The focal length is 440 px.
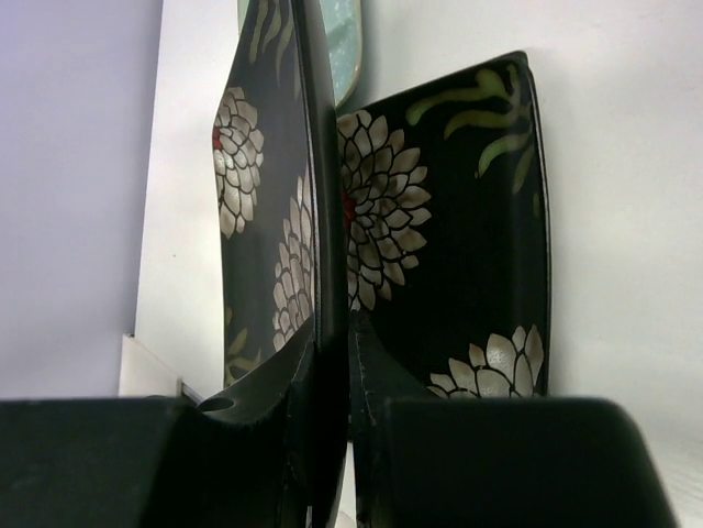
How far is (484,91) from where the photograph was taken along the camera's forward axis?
195 millimetres

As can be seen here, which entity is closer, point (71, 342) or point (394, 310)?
point (394, 310)

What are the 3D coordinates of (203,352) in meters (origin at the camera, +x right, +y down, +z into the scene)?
(-0.152, 0.087, 0.440)

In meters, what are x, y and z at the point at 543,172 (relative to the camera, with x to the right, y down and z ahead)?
(0.078, -0.039, 0.178)

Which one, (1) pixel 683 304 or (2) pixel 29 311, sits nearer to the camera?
(1) pixel 683 304

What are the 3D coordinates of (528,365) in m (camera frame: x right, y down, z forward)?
(0.073, 0.041, 0.180)

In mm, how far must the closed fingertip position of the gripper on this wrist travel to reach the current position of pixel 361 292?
116

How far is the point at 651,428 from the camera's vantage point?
176 millimetres

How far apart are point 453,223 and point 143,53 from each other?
53.6 cm

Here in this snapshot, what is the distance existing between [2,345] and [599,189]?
24.67 inches

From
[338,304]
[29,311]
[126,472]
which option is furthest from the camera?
[29,311]

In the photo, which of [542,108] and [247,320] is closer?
[542,108]

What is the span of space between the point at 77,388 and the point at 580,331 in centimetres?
61.9

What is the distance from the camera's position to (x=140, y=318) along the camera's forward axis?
0.563 metres

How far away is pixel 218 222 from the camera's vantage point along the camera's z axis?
428mm

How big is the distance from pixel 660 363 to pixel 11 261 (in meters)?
0.619

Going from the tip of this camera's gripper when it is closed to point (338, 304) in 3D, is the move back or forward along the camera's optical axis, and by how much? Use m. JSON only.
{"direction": "back", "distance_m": 0.034}

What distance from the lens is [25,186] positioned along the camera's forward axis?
0.499 m

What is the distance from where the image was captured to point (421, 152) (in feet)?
0.757

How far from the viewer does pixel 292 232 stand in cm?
18.3

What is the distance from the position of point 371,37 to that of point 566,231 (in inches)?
7.36

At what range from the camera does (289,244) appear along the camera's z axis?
0.620 ft

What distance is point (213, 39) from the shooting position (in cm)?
44.8

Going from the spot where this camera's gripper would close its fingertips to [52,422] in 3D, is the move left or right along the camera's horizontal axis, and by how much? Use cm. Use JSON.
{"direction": "left", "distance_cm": 1.8}

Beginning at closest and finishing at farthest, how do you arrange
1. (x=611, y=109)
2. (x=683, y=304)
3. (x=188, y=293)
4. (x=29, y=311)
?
1. (x=683, y=304)
2. (x=611, y=109)
3. (x=188, y=293)
4. (x=29, y=311)

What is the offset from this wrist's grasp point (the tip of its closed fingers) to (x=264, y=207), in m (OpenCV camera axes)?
(-0.039, -0.049, 0.067)

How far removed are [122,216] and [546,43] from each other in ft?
1.789
